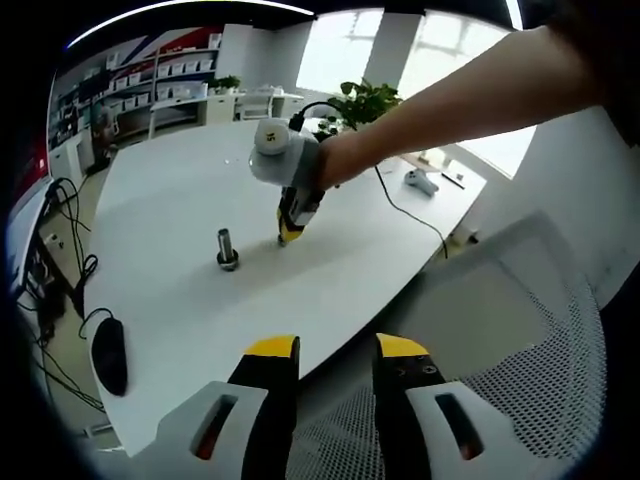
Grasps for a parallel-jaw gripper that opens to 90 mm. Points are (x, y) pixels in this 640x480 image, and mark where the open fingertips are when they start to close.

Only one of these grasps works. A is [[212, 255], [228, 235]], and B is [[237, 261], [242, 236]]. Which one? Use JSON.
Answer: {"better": "A", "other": "slips"}

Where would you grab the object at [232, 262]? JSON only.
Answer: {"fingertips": [[214, 249], [236, 248]]}

